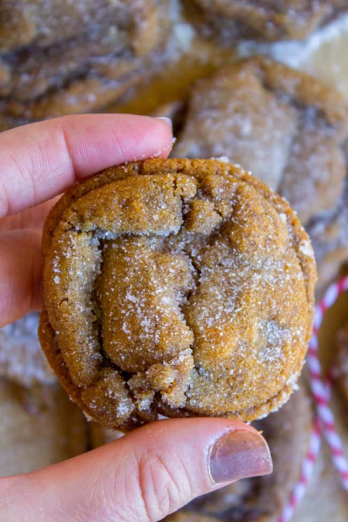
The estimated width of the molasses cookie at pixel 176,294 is 0.062 m.
